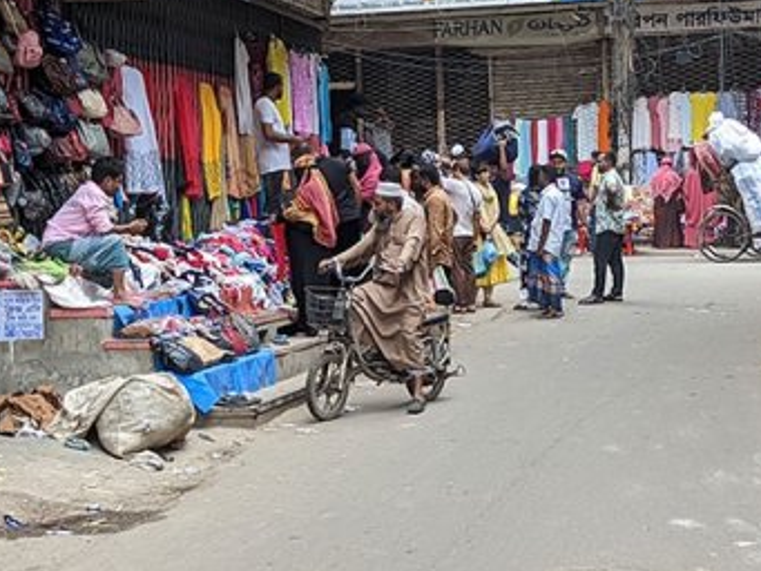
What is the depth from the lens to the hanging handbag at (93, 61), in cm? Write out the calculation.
Edges: (91, 43), (91, 85)
Actual size parallel to the image plane ≈ 35.6 cm
Size in pixels = 85 - 43 = 42 px
Focal length ≈ 1410 px
Depth = focal length × actual size / size in pixels = 1410 × 35.6 / 42 = 1195.1 cm
